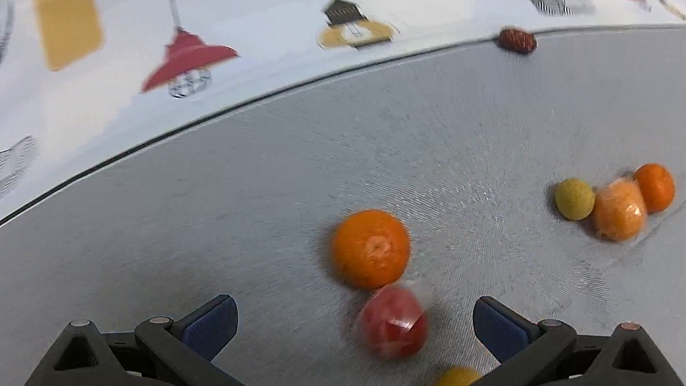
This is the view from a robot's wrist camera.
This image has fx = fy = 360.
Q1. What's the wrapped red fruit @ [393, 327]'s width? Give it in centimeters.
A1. 3.1 centimetres.

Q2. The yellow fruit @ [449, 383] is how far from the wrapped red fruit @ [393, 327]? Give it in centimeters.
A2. 3.6 centimetres.

